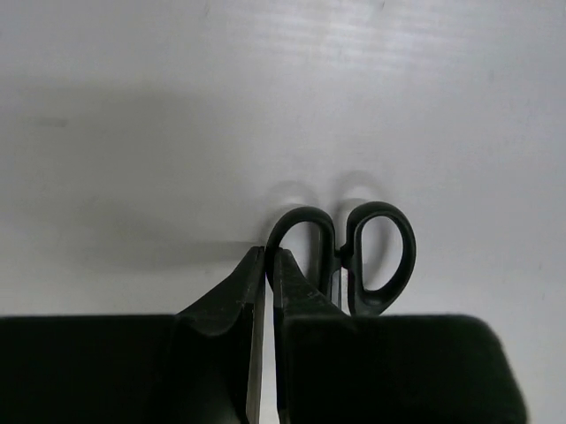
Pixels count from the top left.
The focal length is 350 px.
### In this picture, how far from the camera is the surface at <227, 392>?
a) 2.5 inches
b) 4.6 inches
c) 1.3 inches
a)

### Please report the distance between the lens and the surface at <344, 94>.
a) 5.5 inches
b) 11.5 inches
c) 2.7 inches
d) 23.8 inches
a)

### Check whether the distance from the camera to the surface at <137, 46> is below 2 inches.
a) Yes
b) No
b)

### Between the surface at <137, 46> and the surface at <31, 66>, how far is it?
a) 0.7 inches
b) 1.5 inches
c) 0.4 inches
b)

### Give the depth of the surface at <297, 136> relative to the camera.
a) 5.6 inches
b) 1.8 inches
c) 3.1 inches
a)

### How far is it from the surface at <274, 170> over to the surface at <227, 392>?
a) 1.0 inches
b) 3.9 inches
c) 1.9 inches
b)

